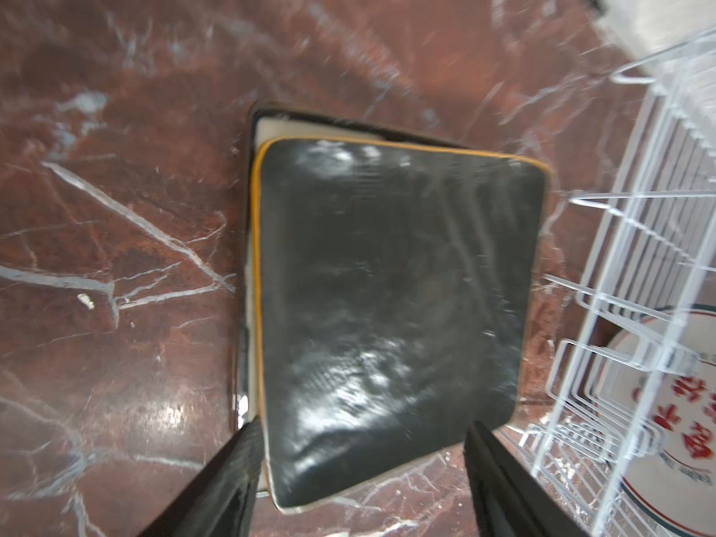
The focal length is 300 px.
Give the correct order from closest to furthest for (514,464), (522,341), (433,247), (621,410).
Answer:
(514,464), (433,247), (522,341), (621,410)

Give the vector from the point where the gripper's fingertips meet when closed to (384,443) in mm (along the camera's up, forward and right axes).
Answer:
(-60, 110, 17)

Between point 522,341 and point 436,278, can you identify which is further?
point 522,341

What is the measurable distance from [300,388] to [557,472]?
1.417 feet

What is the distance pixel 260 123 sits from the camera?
0.146 metres

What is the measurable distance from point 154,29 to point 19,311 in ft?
0.471

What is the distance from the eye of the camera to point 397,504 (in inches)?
11.37

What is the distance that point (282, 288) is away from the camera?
156 millimetres

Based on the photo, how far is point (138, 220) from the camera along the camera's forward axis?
0.160m

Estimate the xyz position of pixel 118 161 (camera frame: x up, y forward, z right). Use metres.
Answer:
(0.050, 0.152, -0.119)

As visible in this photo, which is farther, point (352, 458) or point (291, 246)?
point (352, 458)

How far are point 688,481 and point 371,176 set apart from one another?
396 mm

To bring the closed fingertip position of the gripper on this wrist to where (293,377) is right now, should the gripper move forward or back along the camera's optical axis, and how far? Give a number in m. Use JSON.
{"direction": "forward", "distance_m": 0.075}

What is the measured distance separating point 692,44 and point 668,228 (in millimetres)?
196

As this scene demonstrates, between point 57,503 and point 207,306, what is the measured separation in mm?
131

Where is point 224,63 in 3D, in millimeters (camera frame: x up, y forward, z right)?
(101, 160, -70)

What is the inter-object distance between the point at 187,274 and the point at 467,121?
0.216 metres

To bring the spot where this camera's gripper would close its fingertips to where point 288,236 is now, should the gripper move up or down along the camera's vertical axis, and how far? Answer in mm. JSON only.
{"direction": "up", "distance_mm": 65}

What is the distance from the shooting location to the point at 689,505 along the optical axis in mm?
265

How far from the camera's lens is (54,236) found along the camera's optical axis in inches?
5.85

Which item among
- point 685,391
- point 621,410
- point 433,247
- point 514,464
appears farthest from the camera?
point 621,410

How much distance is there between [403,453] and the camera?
0.214 metres

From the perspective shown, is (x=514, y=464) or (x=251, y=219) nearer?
(x=514, y=464)

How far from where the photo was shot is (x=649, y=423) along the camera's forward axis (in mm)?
317

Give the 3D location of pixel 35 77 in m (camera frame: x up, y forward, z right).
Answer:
(0.078, 0.135, -0.141)

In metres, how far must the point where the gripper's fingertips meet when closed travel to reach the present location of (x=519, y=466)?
0.044

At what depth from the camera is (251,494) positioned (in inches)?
3.46
